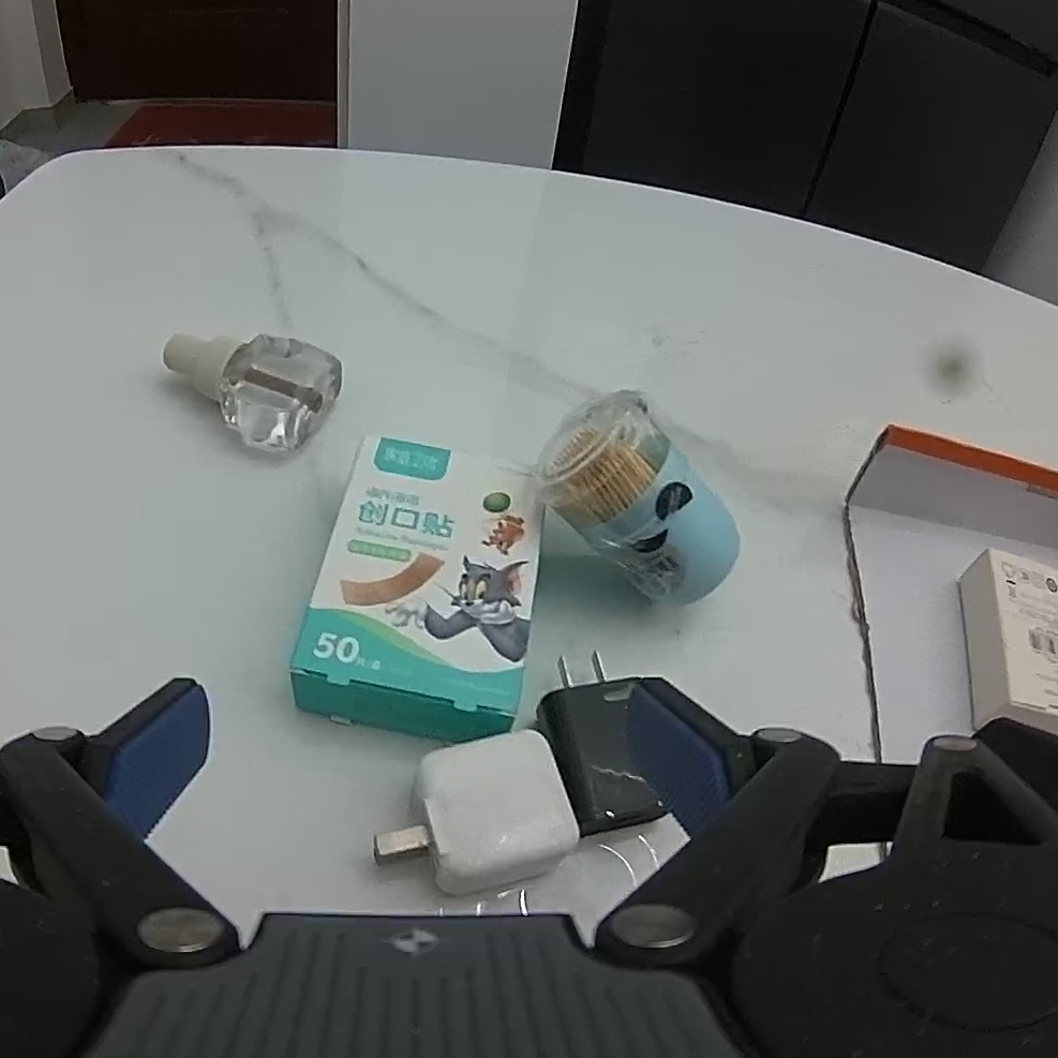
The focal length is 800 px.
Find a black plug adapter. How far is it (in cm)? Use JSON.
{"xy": [596, 743], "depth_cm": 22.9}
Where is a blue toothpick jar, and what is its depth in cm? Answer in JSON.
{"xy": [639, 507], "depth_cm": 24.6}
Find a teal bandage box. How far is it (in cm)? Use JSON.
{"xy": [425, 587], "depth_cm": 24.8}
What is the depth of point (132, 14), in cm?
177.0
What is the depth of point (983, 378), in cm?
39.3
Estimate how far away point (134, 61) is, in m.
1.893
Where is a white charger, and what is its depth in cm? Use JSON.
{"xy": [500, 813], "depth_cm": 20.9}
